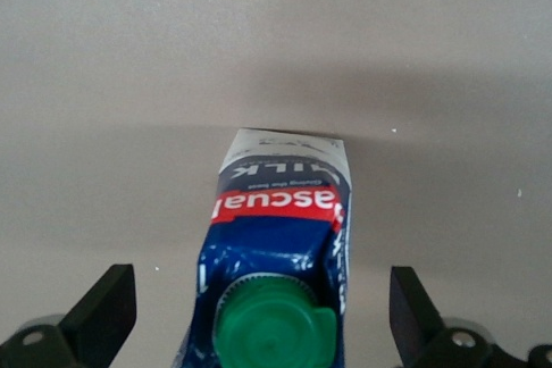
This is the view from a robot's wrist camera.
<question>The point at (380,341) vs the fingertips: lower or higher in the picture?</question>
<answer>lower</answer>
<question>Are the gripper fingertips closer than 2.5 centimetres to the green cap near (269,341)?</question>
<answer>no</answer>
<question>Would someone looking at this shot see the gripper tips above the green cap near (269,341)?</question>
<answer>yes</answer>
